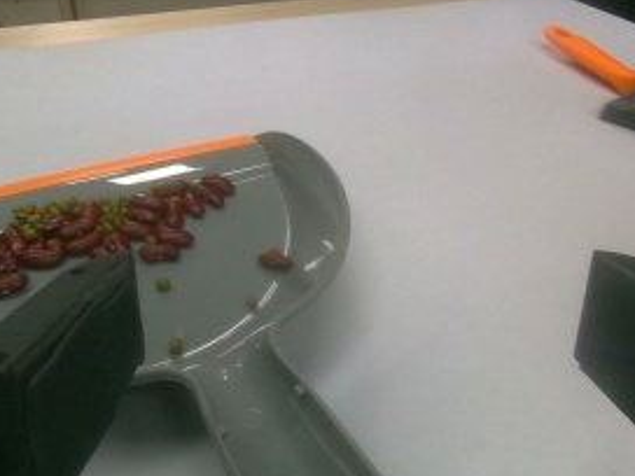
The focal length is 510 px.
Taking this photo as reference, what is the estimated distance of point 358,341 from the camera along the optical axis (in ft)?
0.624

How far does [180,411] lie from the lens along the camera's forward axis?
160 mm

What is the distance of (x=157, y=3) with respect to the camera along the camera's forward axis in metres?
1.428

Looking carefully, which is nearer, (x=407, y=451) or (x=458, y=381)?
(x=407, y=451)

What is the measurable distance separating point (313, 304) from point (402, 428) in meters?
0.058

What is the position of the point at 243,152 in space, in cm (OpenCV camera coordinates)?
(-3.8, -4.4, 26.4)

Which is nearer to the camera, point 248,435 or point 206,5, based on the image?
point 248,435

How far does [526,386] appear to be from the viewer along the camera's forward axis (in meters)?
0.185

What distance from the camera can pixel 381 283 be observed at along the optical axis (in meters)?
0.215

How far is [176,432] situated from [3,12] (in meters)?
1.384

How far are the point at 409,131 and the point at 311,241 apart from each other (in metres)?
0.134

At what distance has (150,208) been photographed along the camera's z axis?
222mm

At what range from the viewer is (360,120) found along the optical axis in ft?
1.057

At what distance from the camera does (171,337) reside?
18.0 cm

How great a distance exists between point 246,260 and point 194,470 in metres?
0.088

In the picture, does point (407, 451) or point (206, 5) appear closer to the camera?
point (407, 451)

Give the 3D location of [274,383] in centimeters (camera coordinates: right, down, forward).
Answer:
(-1.5, 4.9, 16.9)

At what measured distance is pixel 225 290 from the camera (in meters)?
0.199

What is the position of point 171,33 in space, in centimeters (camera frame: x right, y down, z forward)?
(-11.3, -15.8, 39.1)

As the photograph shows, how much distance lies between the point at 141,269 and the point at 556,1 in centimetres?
60.5

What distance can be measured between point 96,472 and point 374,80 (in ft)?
1.014

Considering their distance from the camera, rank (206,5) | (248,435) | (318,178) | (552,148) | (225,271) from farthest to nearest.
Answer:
(206,5) → (552,148) → (318,178) → (225,271) → (248,435)

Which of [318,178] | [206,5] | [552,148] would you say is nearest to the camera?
[318,178]
